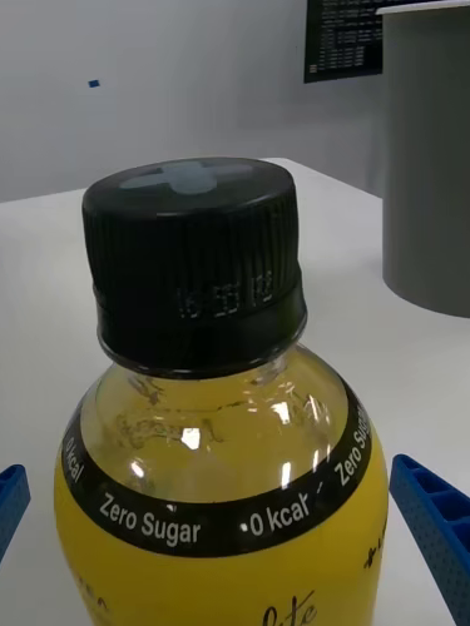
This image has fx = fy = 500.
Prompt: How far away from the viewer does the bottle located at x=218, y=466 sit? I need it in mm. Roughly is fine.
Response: Approx. 97 mm.

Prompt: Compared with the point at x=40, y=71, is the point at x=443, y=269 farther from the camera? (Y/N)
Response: N.

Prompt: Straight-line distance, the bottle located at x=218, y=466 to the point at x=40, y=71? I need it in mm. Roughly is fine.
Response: Approx. 1713 mm.

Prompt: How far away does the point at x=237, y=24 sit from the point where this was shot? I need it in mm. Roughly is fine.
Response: Approx. 1691 mm.

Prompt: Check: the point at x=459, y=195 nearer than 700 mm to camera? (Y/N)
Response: Y.

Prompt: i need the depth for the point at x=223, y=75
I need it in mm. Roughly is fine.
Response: Approx. 1748 mm.

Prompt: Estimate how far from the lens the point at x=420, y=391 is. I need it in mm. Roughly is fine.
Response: Approx. 348 mm.

